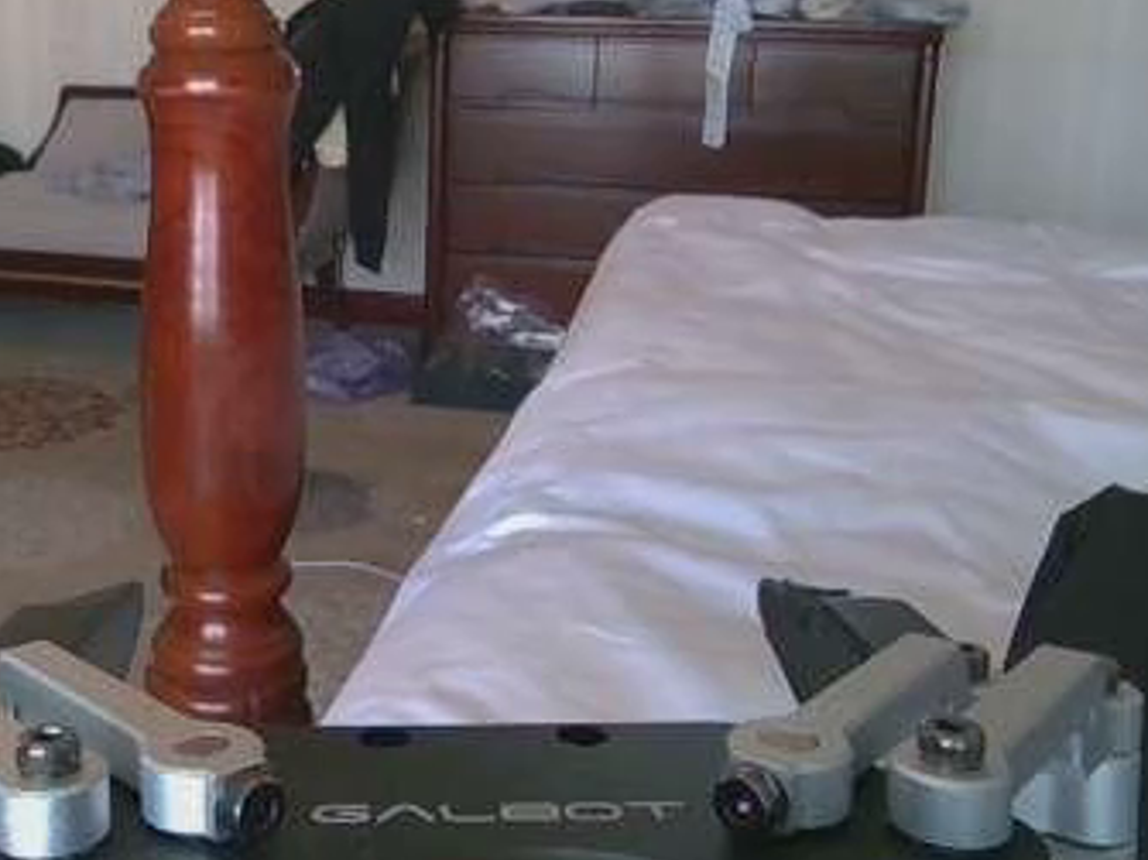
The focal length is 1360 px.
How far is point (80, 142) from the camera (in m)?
3.83
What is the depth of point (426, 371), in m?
3.16
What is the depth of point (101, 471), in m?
2.56
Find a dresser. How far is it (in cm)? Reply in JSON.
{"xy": [563, 118], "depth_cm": 322.4}
